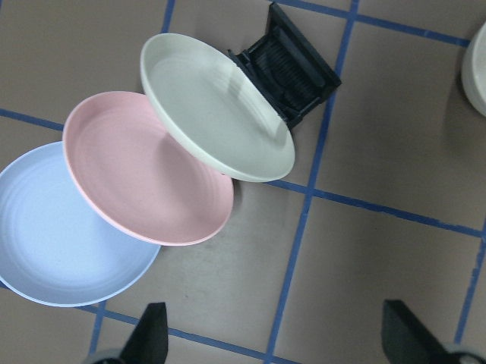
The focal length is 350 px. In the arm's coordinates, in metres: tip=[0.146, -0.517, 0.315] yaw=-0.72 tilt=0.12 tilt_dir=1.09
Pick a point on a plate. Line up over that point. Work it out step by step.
Plate: at (203, 98)
Where the gripper would land: (263, 226)
Error right in the image ≈ -0.068 m
Error up in the image ≈ 0.159 m
Image right, in the arm's axes = (cos(yaw), sin(yaw)) = (cos(-0.72), sin(-0.72)) = (0.752, -0.659)
Image up, in the arm's axes = (-sin(yaw), cos(yaw)) = (0.659, 0.752)
Move = error right × image right + error up × image up = -0.068 × (0.752, -0.659) + 0.159 × (0.659, 0.752) = (0.054, 0.164) m
Target = tip + move = (0.146, -0.517) + (0.054, 0.164) = (0.200, -0.353) m
Distance to move = √(0.054² + 0.164²) = 0.173 m
Already lined up (within 0.02 m)? 0.173 ≥ 0.02, so no
